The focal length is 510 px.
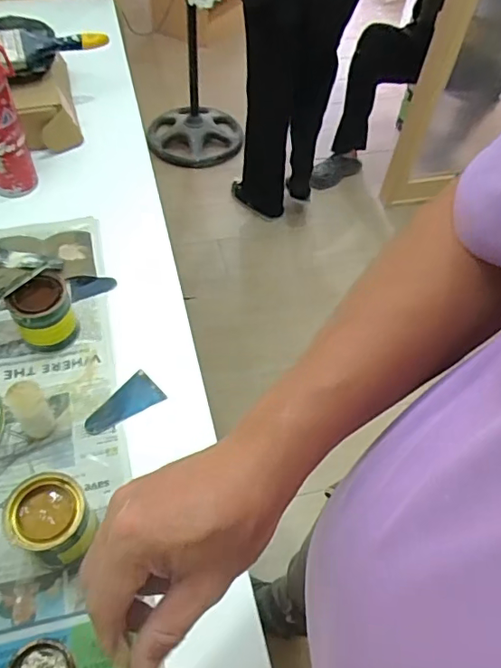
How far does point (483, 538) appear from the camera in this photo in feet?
0.646

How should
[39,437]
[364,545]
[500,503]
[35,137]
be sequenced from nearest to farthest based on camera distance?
1. [500,503]
2. [364,545]
3. [39,437]
4. [35,137]

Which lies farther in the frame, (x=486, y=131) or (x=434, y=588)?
(x=486, y=131)

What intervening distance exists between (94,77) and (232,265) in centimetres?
84.7

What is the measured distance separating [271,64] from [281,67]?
42mm

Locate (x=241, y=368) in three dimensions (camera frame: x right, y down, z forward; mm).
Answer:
(-30, 105, 1543)

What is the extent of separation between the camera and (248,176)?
1.944 m

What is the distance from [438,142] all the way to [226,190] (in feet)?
2.653

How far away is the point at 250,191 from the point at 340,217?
355 mm

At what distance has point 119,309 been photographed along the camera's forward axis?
687mm

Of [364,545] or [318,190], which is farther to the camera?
[318,190]

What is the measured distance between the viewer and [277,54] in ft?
4.986

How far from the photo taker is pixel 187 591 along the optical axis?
0.884 ft

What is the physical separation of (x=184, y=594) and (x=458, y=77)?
2003 millimetres

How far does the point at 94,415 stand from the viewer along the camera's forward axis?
58.8cm

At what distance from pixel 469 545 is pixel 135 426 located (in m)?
0.445

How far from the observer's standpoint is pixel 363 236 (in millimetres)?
1885

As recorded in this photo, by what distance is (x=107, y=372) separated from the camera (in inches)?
24.58

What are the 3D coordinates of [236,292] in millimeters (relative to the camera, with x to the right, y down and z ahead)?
(-48, -135, 1707)

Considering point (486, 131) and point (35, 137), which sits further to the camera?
point (486, 131)

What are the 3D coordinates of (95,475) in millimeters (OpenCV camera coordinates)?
(-167, 152, 540)

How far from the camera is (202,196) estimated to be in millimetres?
1938

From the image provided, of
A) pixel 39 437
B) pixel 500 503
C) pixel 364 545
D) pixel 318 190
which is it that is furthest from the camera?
pixel 318 190
